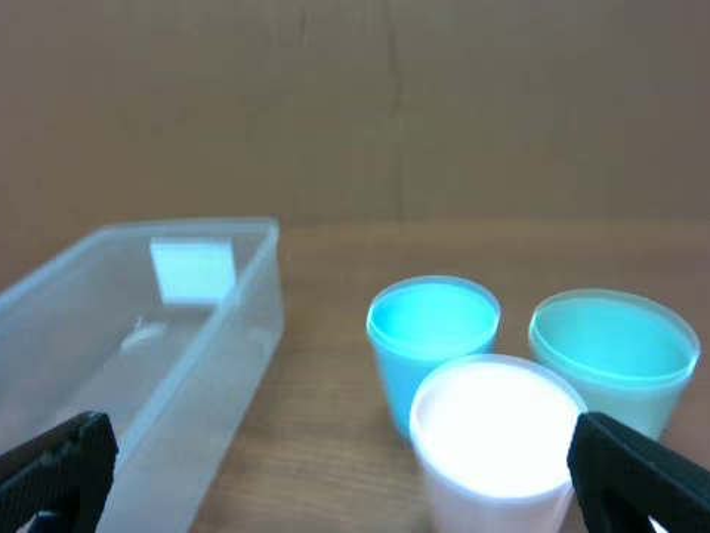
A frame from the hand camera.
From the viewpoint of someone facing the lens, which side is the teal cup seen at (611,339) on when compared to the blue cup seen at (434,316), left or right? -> left
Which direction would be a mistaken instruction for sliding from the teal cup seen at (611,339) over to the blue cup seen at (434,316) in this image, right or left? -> right
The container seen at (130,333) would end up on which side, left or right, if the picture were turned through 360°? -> left
